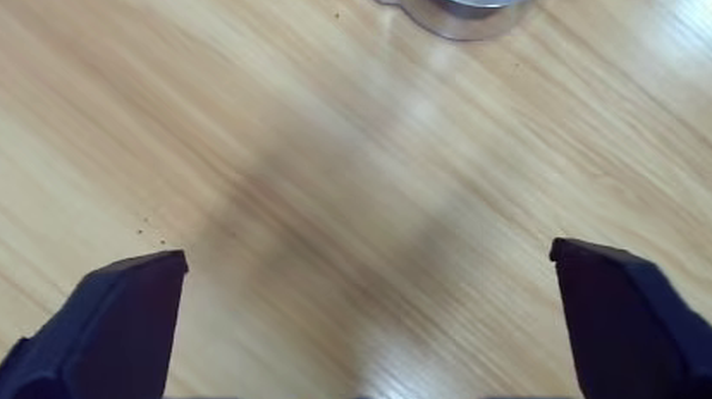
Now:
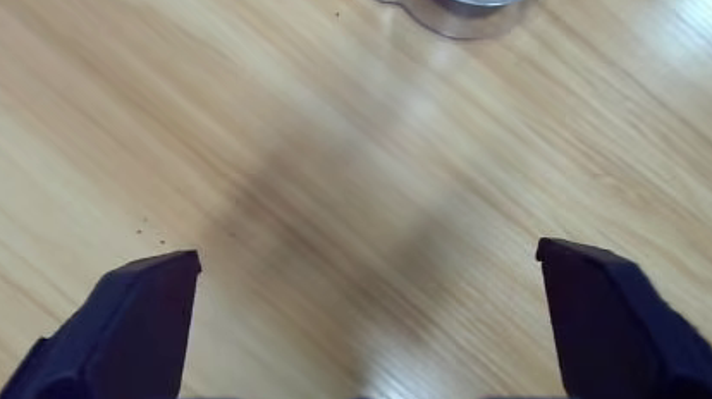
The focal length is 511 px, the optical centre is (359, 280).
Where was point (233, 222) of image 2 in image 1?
[232, 222]
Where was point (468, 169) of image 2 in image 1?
[467, 169]
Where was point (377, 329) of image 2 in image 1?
[377, 329]
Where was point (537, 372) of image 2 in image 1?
[537, 371]
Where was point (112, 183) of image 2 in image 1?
[113, 183]
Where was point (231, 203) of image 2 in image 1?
[230, 203]
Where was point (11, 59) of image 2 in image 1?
[12, 60]
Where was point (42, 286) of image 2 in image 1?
[43, 287]
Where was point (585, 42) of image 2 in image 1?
[583, 43]
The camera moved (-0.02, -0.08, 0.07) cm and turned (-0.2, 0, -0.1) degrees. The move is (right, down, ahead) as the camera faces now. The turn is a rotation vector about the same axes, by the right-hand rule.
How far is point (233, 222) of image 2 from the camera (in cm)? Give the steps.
Match in image 1: (232, 222)
Lens distortion: small
With the camera's turn undone = (232, 222) rotated by (0.2, 0, 0.1) degrees = (232, 220)
Disparity in y = 220 - 222 = -2 px, too small to triangulate
Depth ≈ 21.0 cm
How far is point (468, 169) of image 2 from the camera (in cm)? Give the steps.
Match in image 1: (467, 169)
Lens distortion: small
With the camera's turn undone = (467, 169) rotated by (0.2, 0, 0.1) degrees = (467, 167)
Disparity in y = 167 - 169 = -2 px, too small to triangulate
Depth ≈ 21.8 cm
